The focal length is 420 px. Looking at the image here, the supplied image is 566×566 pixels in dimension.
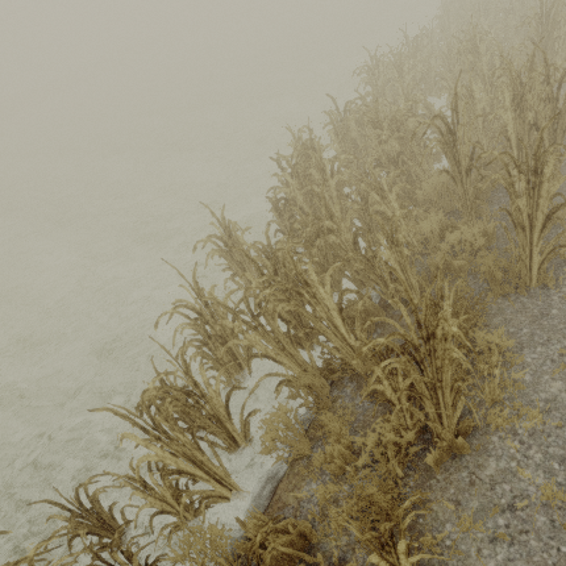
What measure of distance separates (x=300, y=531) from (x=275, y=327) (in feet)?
6.33

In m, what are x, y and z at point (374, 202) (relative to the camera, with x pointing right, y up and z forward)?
(1.45, 1.25, 6.51)

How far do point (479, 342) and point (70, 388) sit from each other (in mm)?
6673

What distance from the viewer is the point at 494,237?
5571mm

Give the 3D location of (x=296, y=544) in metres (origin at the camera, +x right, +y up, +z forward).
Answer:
(0.12, -2.17, 3.38)

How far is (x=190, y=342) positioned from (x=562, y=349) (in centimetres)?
408

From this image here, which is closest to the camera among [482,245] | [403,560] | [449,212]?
[403,560]

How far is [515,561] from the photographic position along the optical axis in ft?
9.00

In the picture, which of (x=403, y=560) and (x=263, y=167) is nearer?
(x=403, y=560)

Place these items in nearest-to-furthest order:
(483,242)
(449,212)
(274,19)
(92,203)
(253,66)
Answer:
(483,242), (449,212), (92,203), (253,66), (274,19)

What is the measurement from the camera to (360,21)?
1235 inches

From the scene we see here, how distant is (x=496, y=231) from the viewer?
19.1ft

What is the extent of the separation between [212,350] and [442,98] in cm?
1130

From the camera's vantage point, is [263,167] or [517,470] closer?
[517,470]

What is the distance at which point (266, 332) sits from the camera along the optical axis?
4.77 meters

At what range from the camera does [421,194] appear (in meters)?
6.61

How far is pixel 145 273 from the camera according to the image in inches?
401

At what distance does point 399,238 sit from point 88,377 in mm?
5876

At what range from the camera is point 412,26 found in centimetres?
2333

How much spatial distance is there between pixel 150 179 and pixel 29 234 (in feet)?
14.8

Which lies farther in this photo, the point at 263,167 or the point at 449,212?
the point at 263,167

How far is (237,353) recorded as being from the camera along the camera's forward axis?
5.65m
